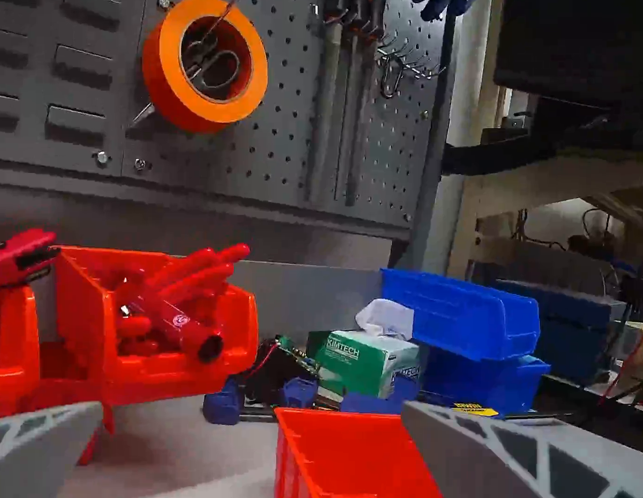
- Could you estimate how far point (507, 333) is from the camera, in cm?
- Maybe 56.1 cm.
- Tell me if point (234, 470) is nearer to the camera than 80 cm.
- yes
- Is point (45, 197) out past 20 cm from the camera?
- yes
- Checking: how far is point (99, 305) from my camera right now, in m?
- I'd say 0.232 m.
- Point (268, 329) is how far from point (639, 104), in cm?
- Somewhere around 45.5 cm.
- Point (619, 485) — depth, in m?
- Close to 0.066 m.
